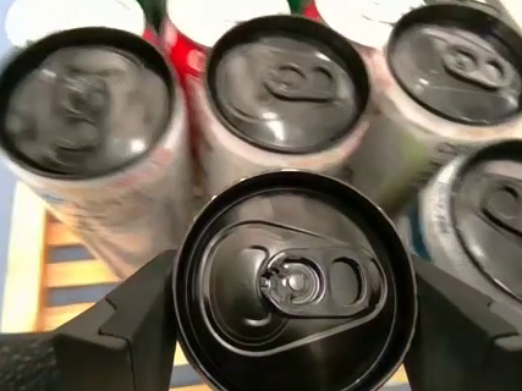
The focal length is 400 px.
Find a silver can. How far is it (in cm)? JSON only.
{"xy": [455, 66], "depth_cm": 13.3}
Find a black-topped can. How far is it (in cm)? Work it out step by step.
Pixel: (284, 95)
Edges: (197, 112), (370, 85)
Size in the image = √((370 − 197)² + (112 − 85)²) = 175 px
True size ≈ 5.6 cm
Depth = focal length × true size ÷ size in the image = 400 × 5.6 ÷ 175 = 12.8 cm
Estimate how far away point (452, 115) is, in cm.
12.6
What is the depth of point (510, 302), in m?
0.104
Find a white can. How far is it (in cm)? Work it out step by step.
Pixel: (64, 5)
Edges: (6, 15), (143, 10)
Size in the image = √((143 − 6)² + (15 − 10)²) = 137 px
True size ≈ 5.8 cm
Depth = focal length × true size ÷ size in the image = 400 × 5.8 ÷ 137 = 16.9 cm
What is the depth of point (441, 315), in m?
0.073
